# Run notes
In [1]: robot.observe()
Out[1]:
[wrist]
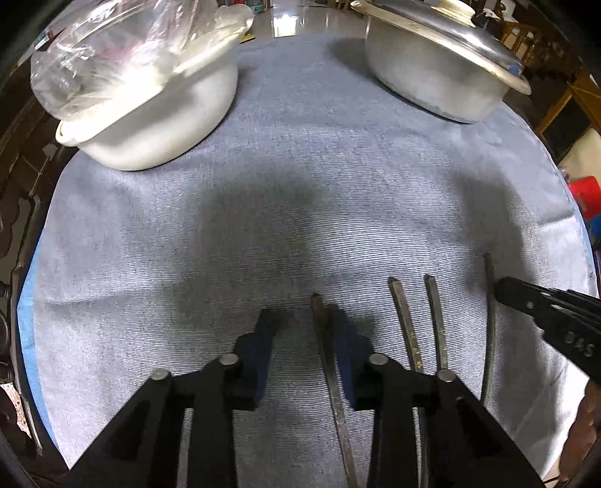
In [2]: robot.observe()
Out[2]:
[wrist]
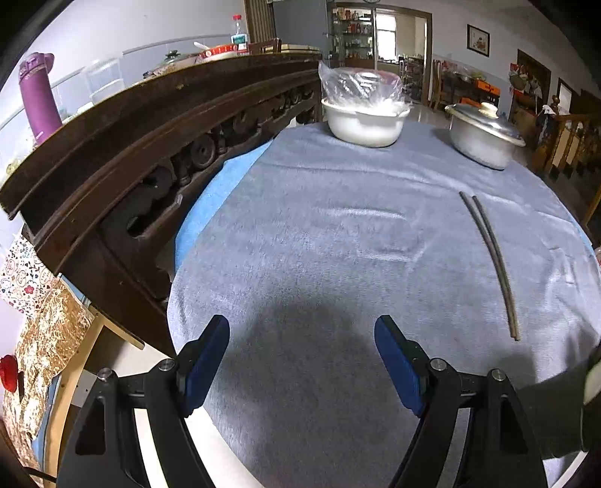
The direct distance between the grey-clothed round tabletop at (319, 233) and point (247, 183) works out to 153 millimeters.
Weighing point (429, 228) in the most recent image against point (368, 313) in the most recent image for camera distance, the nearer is point (368, 313) in the most recent image.
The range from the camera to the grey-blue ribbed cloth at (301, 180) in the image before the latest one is 155 millimeters.
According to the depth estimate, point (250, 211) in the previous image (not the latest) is 149 millimeters from the camera.
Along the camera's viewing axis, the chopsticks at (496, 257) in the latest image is 212 millimeters out.
